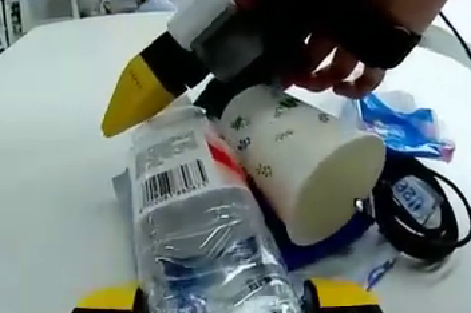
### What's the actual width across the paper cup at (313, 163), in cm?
Approximately 4.9 centimeters.

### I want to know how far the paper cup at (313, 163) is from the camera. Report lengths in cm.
Approximately 10.8 centimeters.

